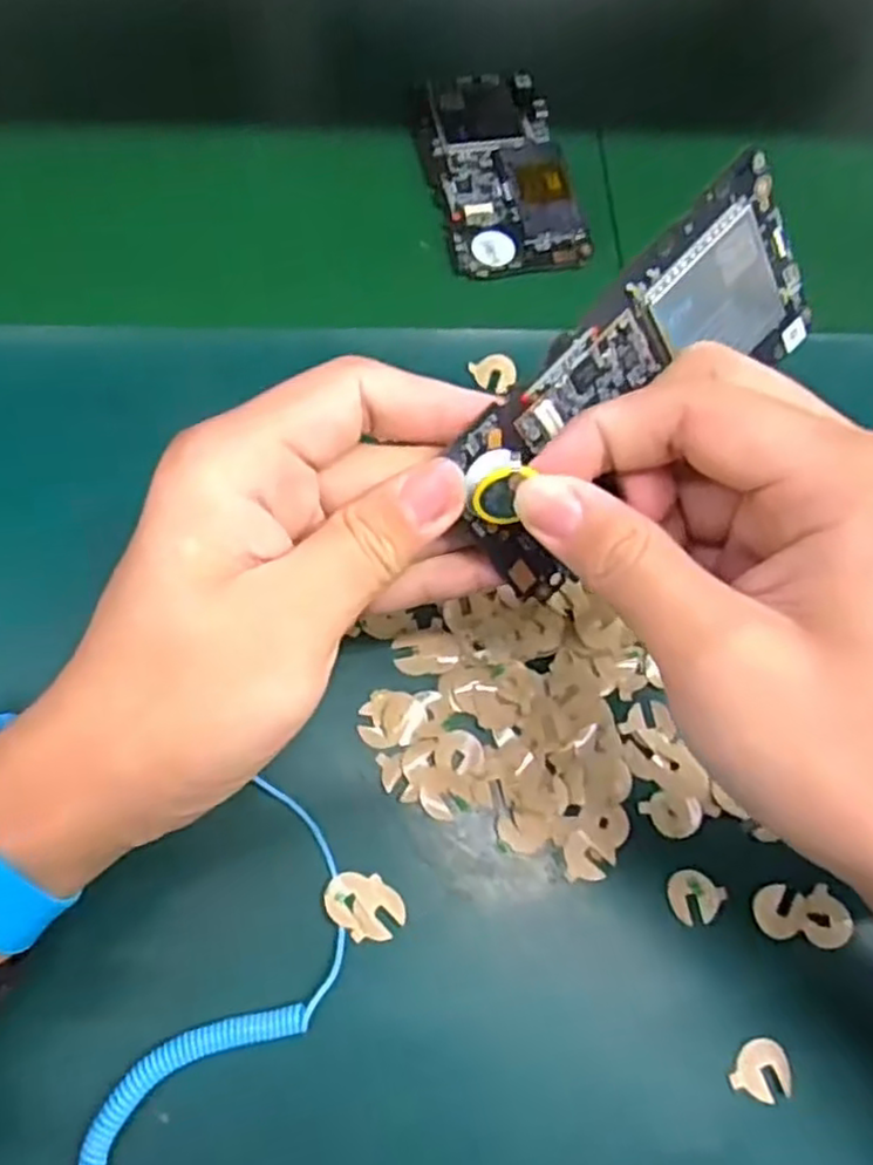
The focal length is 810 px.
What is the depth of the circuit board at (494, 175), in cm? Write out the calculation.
Edge pixels: (470, 75), (531, 272)
True span ≈ 10.1 cm
Span in the image = √((531 − 470)² + (272 − 75)²) = 206 px
Distance from the camera = focal length × true span ÷ span in the image = 810 × 10.1 ÷ 206 = 39.7 cm
